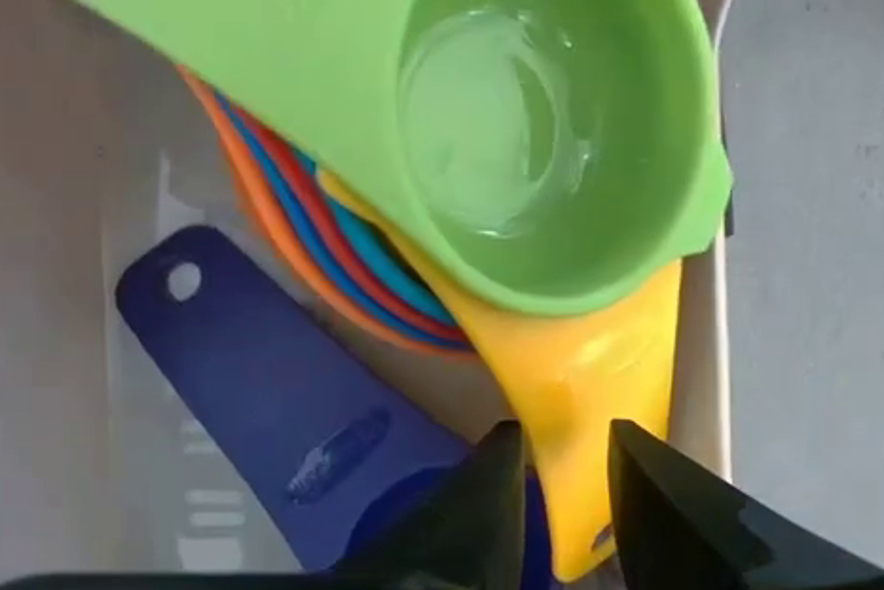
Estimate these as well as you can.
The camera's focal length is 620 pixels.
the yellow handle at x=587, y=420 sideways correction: 3 mm right
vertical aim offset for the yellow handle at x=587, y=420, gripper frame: 2 mm up
